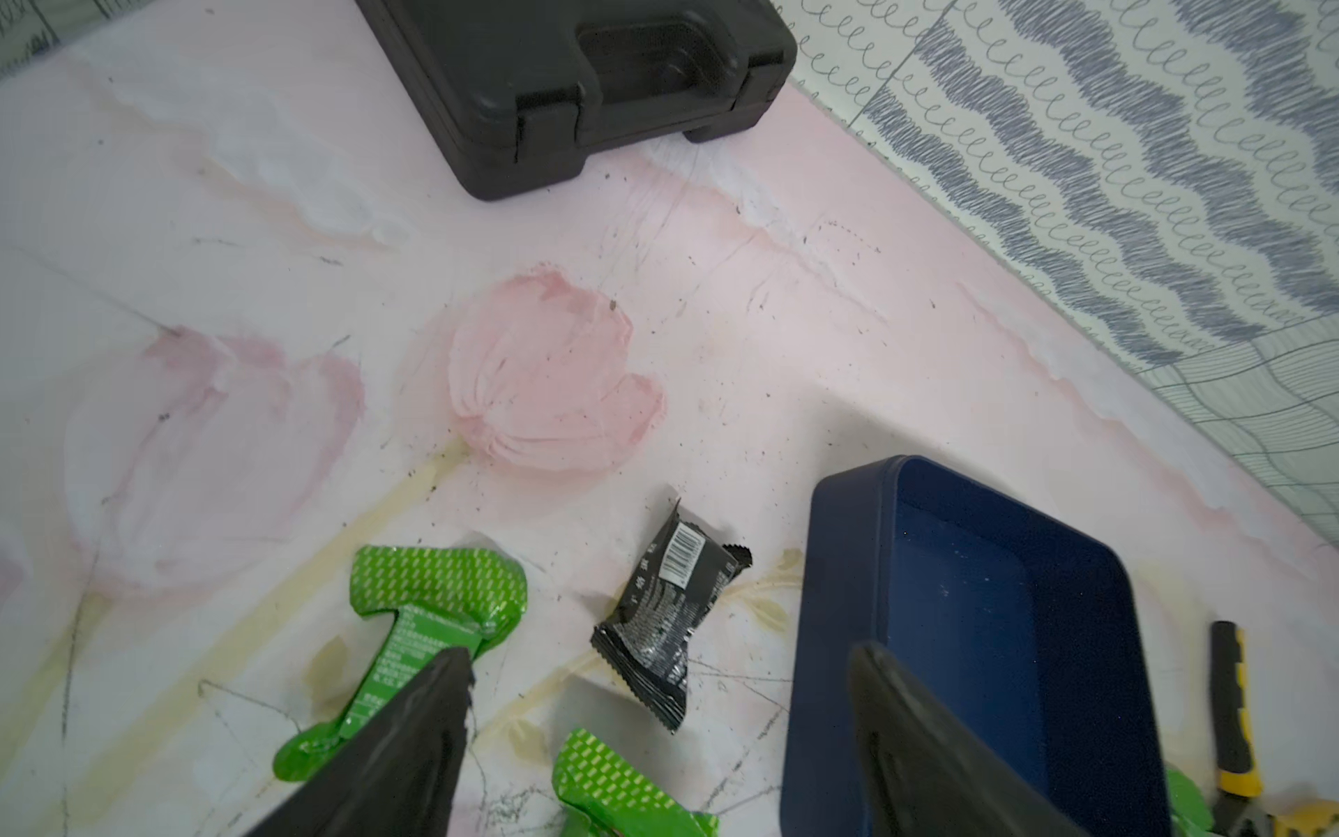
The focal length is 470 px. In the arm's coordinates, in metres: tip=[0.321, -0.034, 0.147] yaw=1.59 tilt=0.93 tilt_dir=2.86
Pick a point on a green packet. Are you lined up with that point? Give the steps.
Green packet: pixel (453, 594)
Going straight down, the gripper lands at: (550, 647)
Gap right in the picture ≈ -0.042 m
Gap up in the picture ≈ 0.019 m
Picture right, in the arm's axes = (cos(yaw), sin(yaw)) = (cos(1.59), sin(1.59)) = (-0.019, 1.000)
Picture up, in the arm's axes = (-sin(yaw), cos(yaw)) = (-1.000, -0.019)
Move = gap right · picture right + gap up · picture up = -0.042 · (-0.019, 1.000) + 0.019 · (-1.000, -0.019) = (-0.018, -0.042) m
Target = tip + move = (0.321, -0.034) + (-0.018, -0.042) = (0.303, -0.076) m
Distance to move = √((-0.018)² + (-0.042)²) = 0.046 m
Lined up (within 0.02 m)? 0.046 ≥ 0.02, so no
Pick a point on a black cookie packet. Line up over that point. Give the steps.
Black cookie packet: pixel (685, 570)
Going straight down, the gripper lands at: (550, 647)
Gap right in the picture ≈ 0.054 m
Gap up in the picture ≈ 0.029 m
Picture right, in the arm's axes = (cos(yaw), sin(yaw)) = (cos(1.59), sin(1.59)) = (-0.019, 1.000)
Picture up, in the arm's axes = (-sin(yaw), cos(yaw)) = (-1.000, -0.019)
Move = gap right · picture right + gap up · picture up = 0.054 · (-0.019, 1.000) + 0.029 · (-1.000, -0.019) = (-0.030, 0.053) m
Target = tip + move = (0.321, -0.034) + (-0.030, 0.053) = (0.291, 0.019) m
Distance to move = √((-0.030)² + 0.053²) = 0.061 m
Lined up before the move (within 0.02 m)? 0.061 ≥ 0.02, so no
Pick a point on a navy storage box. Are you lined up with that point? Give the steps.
Navy storage box: pixel (992, 597)
Going straight down, the gripper lands at: (550, 647)
Gap right in the picture ≈ 0.287 m
Gap up in the picture ≈ 0.021 m
Picture right, in the arm's axes = (cos(yaw), sin(yaw)) = (cos(1.59), sin(1.59)) = (-0.019, 1.000)
Picture up, in the arm's axes = (-sin(yaw), cos(yaw)) = (-1.000, -0.019)
Move = gap right · picture right + gap up · picture up = 0.287 · (-0.019, 1.000) + 0.021 · (-1.000, -0.019) = (-0.026, 0.287) m
Target = tip + move = (0.321, -0.034) + (-0.026, 0.287) = (0.295, 0.253) m
Distance to move = √((-0.026)² + 0.287²) = 0.288 m
Lined up (within 0.02 m)? 0.288 ≥ 0.02, so no
